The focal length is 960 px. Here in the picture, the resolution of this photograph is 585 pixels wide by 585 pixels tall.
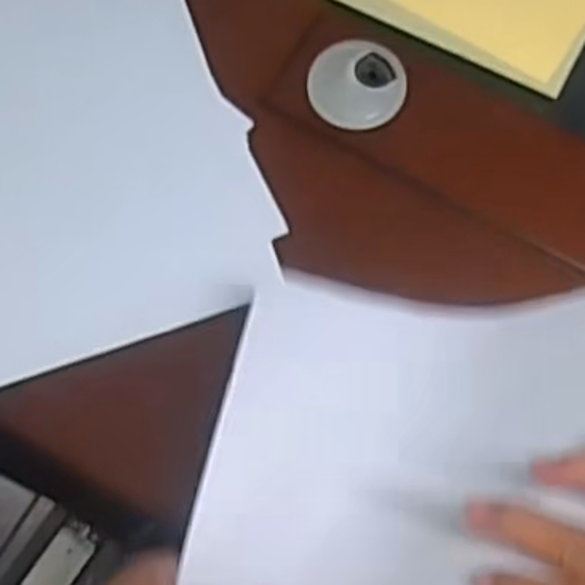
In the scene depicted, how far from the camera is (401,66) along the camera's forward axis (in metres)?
0.660

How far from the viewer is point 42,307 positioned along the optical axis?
63.3 cm

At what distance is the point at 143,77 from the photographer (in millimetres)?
675

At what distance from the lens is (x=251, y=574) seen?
475mm

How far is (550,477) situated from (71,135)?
0.401 metres

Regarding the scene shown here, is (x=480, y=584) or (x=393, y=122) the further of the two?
(x=393, y=122)

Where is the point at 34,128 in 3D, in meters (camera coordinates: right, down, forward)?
(-0.171, -0.109, 0.658)

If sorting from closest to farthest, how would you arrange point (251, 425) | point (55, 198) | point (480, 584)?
point (480, 584), point (251, 425), point (55, 198)

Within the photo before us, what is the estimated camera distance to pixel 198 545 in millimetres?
476

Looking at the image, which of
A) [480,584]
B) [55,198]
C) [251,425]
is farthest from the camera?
[55,198]

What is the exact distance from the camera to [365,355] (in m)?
0.529

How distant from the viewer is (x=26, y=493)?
0.968m

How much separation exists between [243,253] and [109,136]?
0.123 metres

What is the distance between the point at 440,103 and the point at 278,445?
10.76 inches

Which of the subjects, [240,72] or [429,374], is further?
[240,72]

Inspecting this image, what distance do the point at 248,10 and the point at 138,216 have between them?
0.170 meters

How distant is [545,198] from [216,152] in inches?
8.69

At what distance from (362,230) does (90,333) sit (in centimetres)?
19.0

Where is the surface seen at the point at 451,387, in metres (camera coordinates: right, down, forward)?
(0.087, 0.052, 0.516)

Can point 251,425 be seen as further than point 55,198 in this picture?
No

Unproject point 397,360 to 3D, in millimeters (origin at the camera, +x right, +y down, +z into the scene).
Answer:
(59, 38, 528)

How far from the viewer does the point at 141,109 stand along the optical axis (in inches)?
26.23

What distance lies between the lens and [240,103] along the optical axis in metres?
0.664
